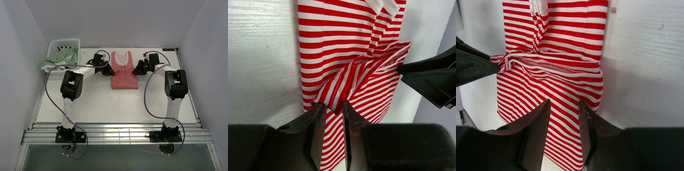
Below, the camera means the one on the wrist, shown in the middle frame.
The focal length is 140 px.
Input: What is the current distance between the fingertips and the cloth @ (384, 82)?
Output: about 13.6 cm
